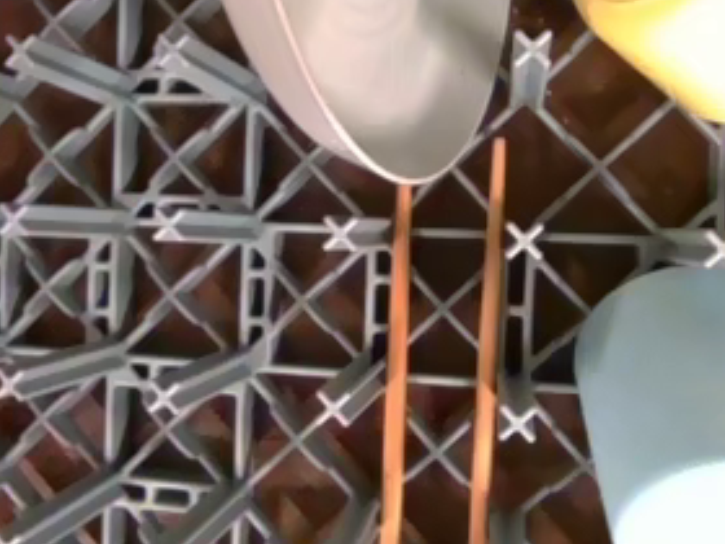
Find which of the spot at (420, 19) and the spot at (288, 363) lies farther from the camera.
the spot at (288, 363)
quick q: the spot at (648, 265) under 5 inches from the cam?
Nope
Please report the distance between the lens and the spot at (1, 79). Round it.
I'd say 13 inches.
